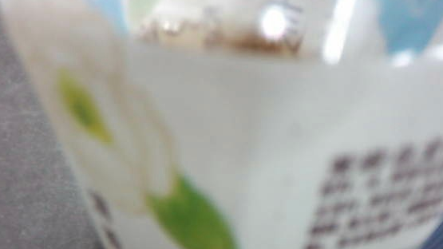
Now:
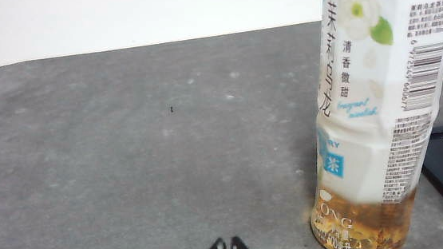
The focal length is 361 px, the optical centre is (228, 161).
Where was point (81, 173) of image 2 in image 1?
out of view
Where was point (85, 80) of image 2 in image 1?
out of view
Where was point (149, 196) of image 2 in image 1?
out of view
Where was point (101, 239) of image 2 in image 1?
out of view
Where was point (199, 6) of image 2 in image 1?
out of view
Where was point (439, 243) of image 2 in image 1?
out of view
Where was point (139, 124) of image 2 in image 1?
out of view
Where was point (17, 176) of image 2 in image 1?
out of view
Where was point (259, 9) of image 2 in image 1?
out of view
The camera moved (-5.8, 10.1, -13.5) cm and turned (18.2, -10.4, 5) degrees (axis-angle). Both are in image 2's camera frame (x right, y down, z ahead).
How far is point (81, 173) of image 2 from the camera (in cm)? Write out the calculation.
Same point in image 1: out of view, so can't triangulate
Estimated depth ≈ 36.5 cm
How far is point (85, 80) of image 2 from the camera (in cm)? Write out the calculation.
Same point in image 1: out of view, so can't triangulate
Estimated depth ≈ 56.5 cm
